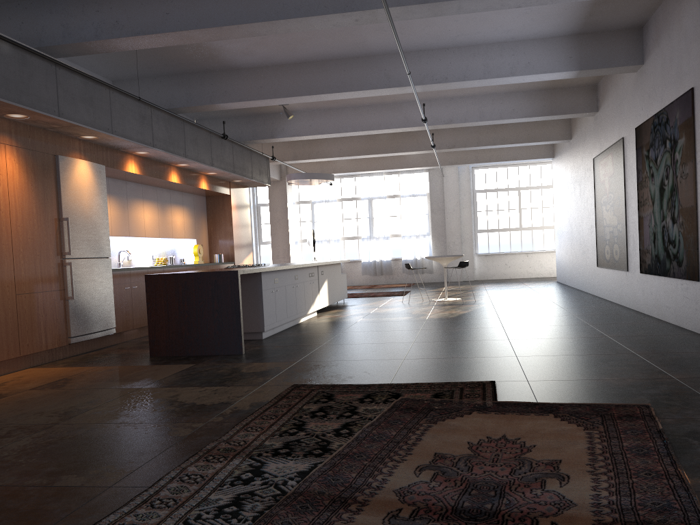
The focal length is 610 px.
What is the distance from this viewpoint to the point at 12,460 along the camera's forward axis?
345 centimetres

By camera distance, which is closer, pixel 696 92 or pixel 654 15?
pixel 696 92

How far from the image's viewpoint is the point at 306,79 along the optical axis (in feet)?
29.6

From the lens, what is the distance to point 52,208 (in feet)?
23.4

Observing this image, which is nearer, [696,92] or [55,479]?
[55,479]

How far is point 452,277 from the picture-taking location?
20.0 meters

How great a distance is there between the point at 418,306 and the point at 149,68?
6.20 meters

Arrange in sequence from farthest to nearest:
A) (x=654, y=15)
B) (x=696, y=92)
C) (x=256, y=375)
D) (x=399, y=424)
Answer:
(x=654, y=15), (x=696, y=92), (x=256, y=375), (x=399, y=424)

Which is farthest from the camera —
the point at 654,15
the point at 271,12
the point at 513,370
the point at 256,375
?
the point at 654,15

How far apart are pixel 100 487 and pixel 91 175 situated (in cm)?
585

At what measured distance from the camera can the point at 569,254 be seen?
1509 cm

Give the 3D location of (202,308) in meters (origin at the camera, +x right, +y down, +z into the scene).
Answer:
(-1.99, 0.38, 6.95)

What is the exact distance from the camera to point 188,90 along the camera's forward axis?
9290 mm

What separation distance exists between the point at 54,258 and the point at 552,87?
345 inches

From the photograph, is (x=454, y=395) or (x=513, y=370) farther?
(x=513, y=370)

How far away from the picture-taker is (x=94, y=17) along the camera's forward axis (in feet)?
21.0

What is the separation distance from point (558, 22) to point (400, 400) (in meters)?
6.00

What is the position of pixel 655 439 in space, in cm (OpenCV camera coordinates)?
(145, 85, 314)

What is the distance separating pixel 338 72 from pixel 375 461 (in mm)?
7093

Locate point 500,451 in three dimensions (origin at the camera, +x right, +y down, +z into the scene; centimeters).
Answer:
(64, 91, 312)

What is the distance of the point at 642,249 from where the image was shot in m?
8.75

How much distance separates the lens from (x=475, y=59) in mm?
8636

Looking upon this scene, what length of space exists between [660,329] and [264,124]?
834 centimetres
